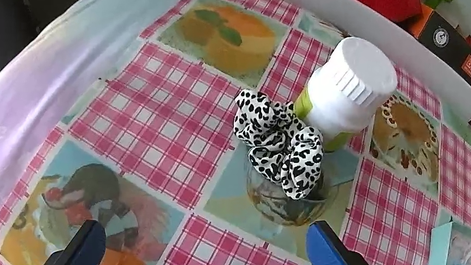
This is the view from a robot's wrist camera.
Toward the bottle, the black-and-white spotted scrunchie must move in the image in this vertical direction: up.
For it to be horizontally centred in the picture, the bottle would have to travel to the left.
